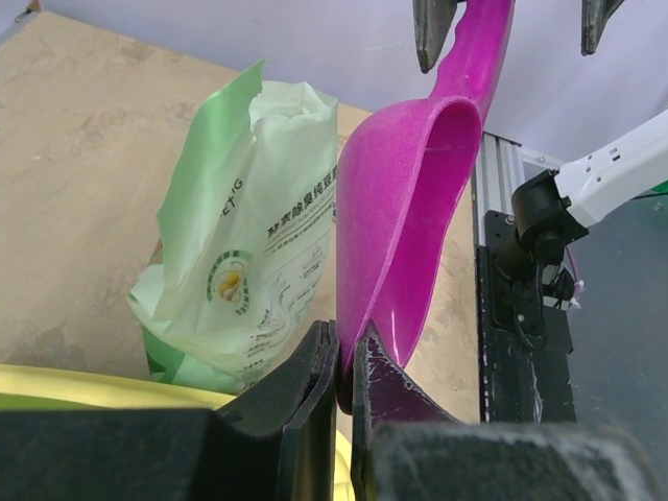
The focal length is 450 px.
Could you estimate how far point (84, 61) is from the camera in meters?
0.675

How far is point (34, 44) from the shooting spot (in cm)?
67.3

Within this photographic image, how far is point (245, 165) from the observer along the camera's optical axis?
0.293 meters

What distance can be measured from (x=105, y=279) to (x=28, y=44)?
16.56 inches

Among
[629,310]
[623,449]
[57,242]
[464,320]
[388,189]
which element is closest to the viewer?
[623,449]

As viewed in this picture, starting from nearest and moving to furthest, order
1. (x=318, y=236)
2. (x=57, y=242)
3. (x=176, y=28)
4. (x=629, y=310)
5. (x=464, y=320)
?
(x=318, y=236) → (x=57, y=242) → (x=464, y=320) → (x=629, y=310) → (x=176, y=28)

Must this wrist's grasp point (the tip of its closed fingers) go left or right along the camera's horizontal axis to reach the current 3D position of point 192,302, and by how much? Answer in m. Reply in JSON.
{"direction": "left", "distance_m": 0.085}

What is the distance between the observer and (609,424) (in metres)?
0.492

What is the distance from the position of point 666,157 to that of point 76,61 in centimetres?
76.2

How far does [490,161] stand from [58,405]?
681 mm

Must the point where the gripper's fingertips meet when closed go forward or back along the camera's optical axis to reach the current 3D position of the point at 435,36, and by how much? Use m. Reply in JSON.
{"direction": "forward", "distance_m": 0.058}

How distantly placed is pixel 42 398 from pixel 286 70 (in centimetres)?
62.8

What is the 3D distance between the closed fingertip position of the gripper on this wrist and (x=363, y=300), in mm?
26

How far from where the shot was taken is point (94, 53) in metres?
0.689

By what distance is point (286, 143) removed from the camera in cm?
31.4

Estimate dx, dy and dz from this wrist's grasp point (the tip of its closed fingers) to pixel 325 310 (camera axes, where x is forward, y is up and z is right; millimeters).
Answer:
(366, -42, -14)

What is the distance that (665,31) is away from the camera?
608 mm

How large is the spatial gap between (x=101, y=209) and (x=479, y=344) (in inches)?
18.45

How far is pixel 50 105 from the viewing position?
610 millimetres

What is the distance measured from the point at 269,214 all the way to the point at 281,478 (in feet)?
0.885

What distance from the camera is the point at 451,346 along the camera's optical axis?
20.51 inches

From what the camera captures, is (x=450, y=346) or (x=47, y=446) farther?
(x=450, y=346)

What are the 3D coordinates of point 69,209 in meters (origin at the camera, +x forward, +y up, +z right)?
(0.523, 0.046, -0.293)

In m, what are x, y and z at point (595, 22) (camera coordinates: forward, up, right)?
(0.165, 0.089, 0.101)

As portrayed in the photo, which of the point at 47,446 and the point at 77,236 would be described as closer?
the point at 47,446

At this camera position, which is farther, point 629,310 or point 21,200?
point 629,310

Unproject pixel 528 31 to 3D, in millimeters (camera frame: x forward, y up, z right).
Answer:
(647, 327, 292)
